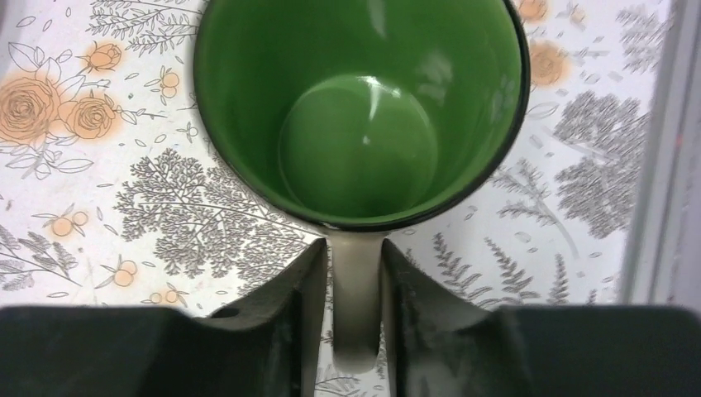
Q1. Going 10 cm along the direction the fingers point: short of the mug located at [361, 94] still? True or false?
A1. false

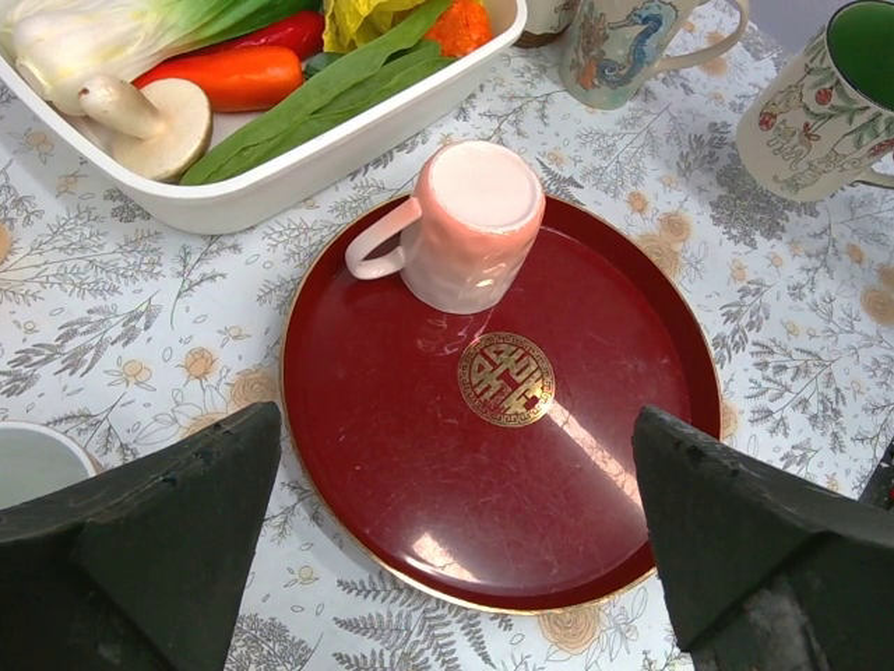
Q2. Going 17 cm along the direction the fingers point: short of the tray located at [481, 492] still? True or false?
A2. false

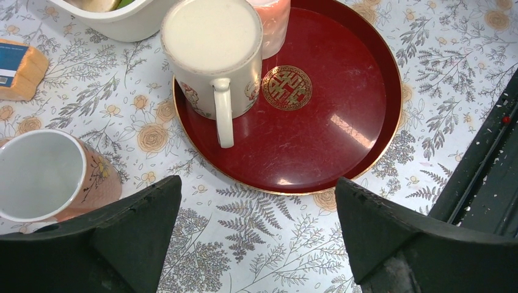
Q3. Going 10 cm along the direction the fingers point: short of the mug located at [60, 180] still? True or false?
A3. false

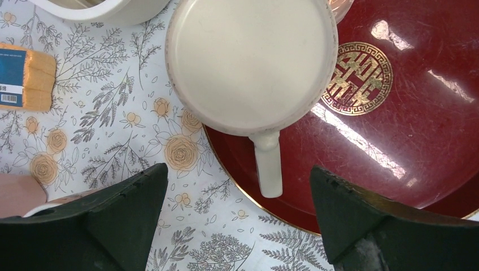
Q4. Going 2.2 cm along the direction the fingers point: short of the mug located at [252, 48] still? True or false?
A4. true

